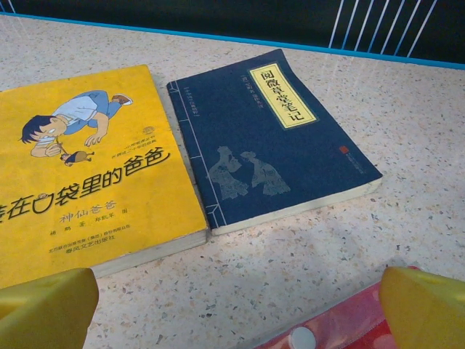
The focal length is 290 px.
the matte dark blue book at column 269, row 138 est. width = 5.2 in
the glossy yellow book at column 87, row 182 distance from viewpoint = 7.7 in
